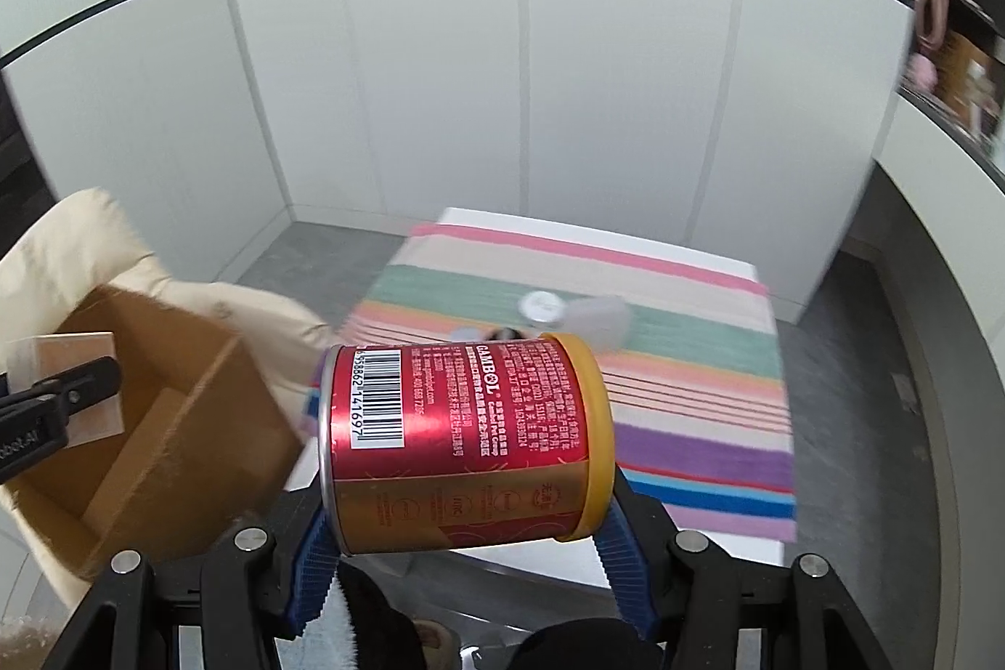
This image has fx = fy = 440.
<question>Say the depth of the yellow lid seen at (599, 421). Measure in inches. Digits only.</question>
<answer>3.7</answer>
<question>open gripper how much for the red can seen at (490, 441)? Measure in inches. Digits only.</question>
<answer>2.5</answer>
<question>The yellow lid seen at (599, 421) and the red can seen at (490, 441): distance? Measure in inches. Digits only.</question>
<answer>1.0</answer>
